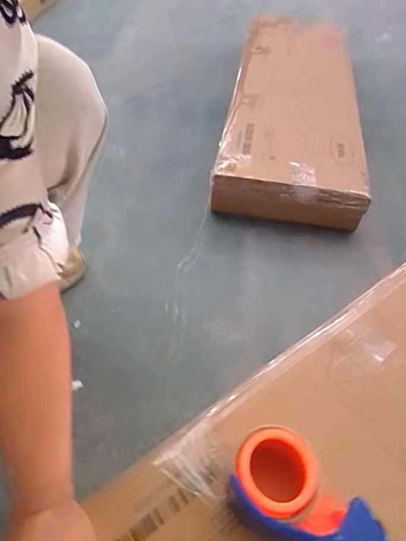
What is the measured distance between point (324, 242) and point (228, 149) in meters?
0.282

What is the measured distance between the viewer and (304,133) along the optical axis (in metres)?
0.881

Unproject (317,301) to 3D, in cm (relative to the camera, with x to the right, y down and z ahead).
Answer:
(20.5, 5.4, 67.7)

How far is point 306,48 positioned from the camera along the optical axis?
1.179m

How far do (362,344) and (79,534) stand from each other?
0.385 m

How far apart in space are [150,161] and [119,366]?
0.625 metres

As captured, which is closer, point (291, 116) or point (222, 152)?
point (222, 152)

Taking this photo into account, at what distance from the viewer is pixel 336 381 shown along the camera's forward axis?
0.476 meters

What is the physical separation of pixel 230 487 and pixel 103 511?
0.427ft

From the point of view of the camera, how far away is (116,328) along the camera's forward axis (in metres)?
0.622

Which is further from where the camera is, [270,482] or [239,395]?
[239,395]

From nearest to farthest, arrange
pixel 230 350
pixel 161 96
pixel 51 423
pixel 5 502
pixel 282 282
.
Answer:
pixel 51 423
pixel 5 502
pixel 230 350
pixel 282 282
pixel 161 96

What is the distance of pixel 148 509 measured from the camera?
383 millimetres

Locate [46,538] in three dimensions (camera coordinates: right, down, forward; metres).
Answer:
(-0.132, 0.226, 0.321)

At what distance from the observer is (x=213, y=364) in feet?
1.938

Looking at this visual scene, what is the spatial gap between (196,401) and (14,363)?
304 millimetres

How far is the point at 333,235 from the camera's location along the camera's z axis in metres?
0.799

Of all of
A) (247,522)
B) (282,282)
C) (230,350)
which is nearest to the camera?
(247,522)

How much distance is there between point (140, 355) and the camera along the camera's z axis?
0.591m

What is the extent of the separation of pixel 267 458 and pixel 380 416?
0.480 ft

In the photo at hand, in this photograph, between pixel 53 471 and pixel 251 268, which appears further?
pixel 251 268

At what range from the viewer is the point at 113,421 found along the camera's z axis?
52.9 centimetres

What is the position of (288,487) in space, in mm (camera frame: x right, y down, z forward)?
(89, 226, 395)
